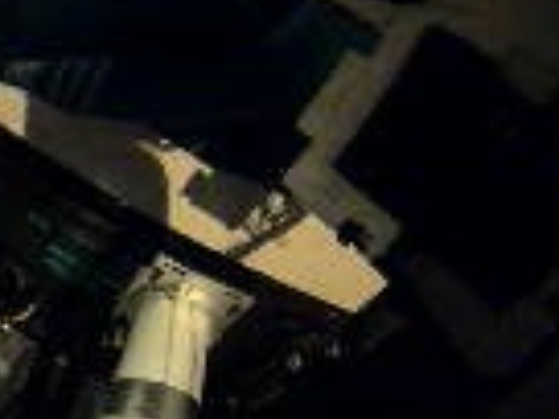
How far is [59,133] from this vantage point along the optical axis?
218 mm

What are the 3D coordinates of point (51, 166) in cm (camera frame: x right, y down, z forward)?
(-25.5, -3.7, 29.0)

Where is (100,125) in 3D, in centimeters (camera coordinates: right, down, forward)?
(-14.3, -6.3, 21.6)

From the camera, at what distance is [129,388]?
0.29 meters

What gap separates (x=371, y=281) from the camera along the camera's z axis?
11.86 inches

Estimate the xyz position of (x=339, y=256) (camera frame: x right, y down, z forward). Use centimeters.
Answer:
(5.3, 4.3, 28.5)

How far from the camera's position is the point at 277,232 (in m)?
0.27

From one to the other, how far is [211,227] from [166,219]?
0.04m

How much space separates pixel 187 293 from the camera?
36.9 centimetres

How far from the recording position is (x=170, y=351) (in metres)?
0.33

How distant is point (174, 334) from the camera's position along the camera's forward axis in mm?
342

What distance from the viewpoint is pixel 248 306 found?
14.86 inches

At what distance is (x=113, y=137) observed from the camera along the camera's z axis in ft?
0.73
